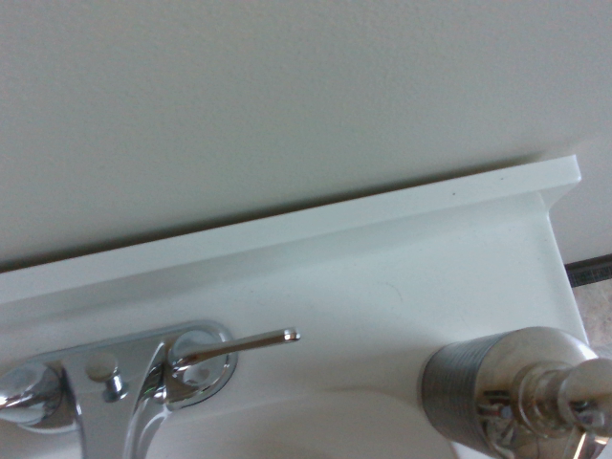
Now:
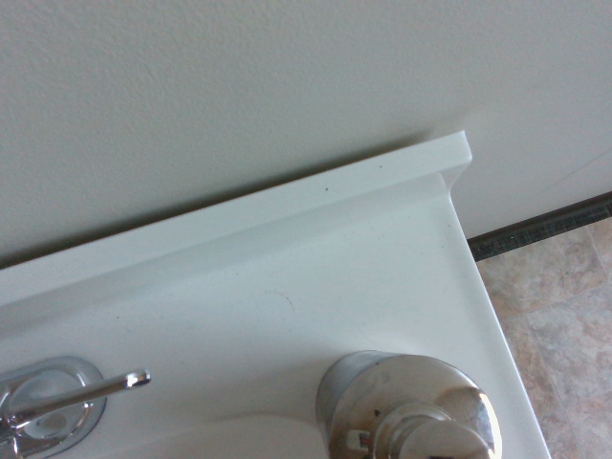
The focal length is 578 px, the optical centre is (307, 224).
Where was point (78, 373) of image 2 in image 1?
[221, 334]
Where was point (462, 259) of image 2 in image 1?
[555, 271]
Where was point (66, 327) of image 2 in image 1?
[207, 295]
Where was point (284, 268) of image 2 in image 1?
[396, 263]
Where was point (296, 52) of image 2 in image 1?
[474, 71]
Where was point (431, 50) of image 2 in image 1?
[573, 80]
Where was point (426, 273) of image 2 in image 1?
[524, 280]
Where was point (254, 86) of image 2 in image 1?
[430, 96]
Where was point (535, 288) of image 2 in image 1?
hidden
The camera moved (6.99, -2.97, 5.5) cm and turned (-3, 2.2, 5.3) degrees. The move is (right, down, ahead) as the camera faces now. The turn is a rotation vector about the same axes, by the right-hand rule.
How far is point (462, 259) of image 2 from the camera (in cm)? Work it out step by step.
Same point in image 1: (555, 271)
Lens distortion: small
With the camera's turn undone = (555, 271) rotated by (3, -2.2, -5.3) degrees = (531, 219)
Parallax in x = 531 − 462 = 69 px
Pixels from centre = 531 − 307 = 224 px
Depth = (focal length × move right − pixels from centre × move ahead) / parallax = (578 × 6.99 − 224 × 5.5) / 69 = (4040.22 − 1232) / 69 = 2808.22 / 69 = 40.7 cm
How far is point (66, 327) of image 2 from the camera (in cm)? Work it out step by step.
Same point in image 1: (207, 295)
Lens distortion: small
With the camera's turn undone = (207, 295) rotated by (3, -2.2, -5.3) degrees = (190, 275)
Parallax in x = 190 − 66 = 124 px
Pixels from centre = 190 − 307 = -117 px
Depth = (focal length × move right − pixels from centre × move ahead) / parallax = (578 × 6.99 − (-117) × 5.5) / 124 = (4040.22 − (-643.5)) / 124 = 4683.72 / 124 = 37.8 cm
